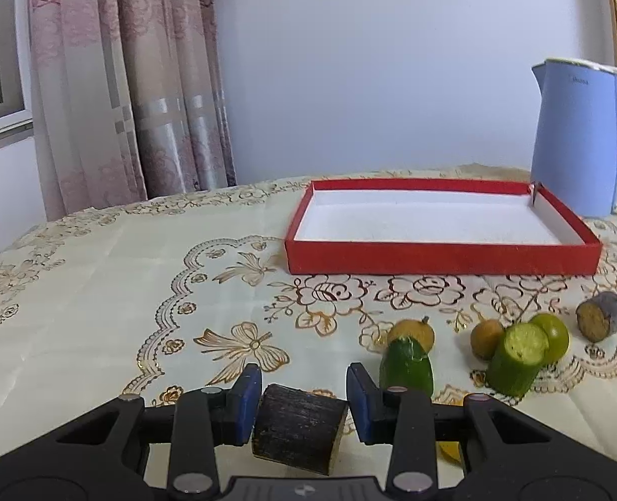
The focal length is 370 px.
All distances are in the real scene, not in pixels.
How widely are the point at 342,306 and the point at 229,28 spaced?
1.23m

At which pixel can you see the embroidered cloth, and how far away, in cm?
(81,300), 33.5 cm

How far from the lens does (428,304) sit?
0.28m

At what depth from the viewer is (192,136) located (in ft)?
3.46

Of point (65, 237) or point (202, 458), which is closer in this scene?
point (202, 458)

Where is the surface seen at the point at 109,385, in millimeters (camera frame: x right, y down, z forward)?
(-142, 93, 226)

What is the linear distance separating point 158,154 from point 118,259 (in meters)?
0.55

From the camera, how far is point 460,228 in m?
0.41

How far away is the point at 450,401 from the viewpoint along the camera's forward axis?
0.20m

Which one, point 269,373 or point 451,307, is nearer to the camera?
point 269,373

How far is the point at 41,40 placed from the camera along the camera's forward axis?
0.60m

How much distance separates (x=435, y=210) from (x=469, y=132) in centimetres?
77.2

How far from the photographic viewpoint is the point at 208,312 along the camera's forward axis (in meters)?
0.30

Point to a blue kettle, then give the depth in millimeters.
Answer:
(582, 137), 410 millimeters

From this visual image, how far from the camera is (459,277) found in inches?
12.52

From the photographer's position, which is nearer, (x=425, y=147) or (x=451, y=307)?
(x=451, y=307)

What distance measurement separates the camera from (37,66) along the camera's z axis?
2.064 ft

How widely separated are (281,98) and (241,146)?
23.7cm

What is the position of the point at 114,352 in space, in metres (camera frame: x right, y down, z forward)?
(-0.152, 0.078, 0.258)

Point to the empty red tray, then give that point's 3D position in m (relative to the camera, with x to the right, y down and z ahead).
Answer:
(442,256), at (0.117, 0.004, 0.313)

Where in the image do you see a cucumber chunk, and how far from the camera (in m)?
[520,358], 0.184 m
